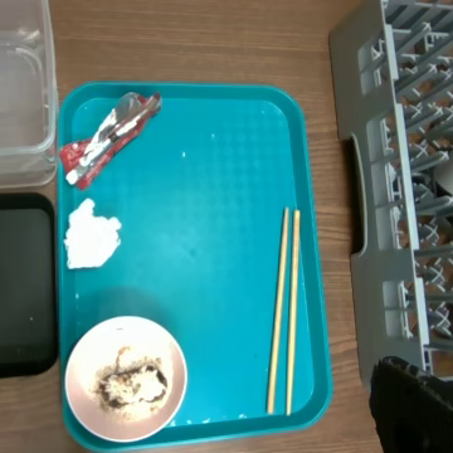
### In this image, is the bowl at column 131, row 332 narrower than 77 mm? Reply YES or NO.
NO

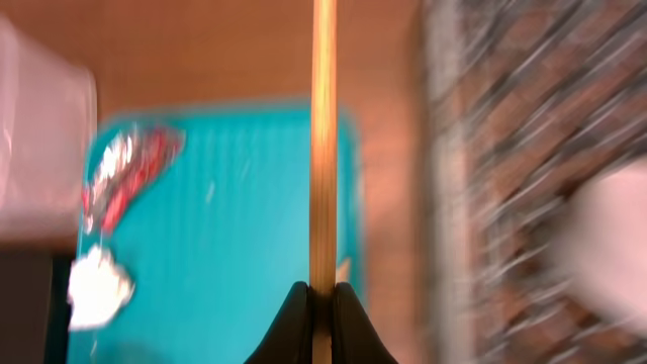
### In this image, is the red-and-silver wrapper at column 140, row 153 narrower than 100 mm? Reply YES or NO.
YES

